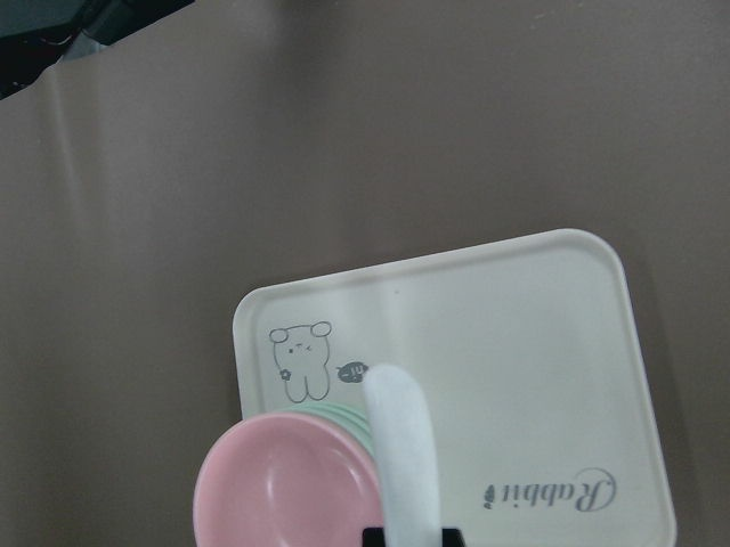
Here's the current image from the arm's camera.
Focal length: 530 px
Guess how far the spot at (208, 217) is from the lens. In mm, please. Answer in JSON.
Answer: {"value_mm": 488}
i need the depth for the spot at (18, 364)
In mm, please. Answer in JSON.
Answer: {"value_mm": 588}
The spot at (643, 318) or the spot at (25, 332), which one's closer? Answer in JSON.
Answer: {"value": "spot at (643, 318)"}
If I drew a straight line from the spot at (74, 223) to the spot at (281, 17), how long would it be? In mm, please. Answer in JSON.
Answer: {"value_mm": 308}
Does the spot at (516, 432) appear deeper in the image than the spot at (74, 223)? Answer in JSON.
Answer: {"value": false}
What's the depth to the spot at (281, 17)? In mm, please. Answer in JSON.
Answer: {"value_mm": 466}
